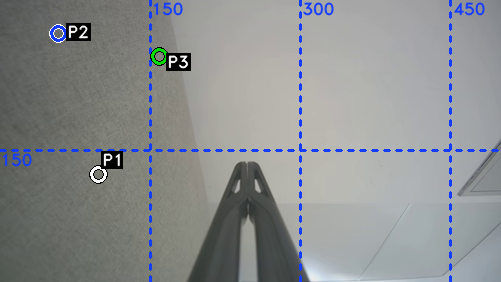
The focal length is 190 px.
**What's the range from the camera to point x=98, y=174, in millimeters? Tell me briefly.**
From the viewpoint of this photo, point x=98, y=174 is 158 mm away.

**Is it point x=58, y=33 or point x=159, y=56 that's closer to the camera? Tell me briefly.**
Of point x=58, y=33 and point x=159, y=56, nearest the camera position is point x=58, y=33.

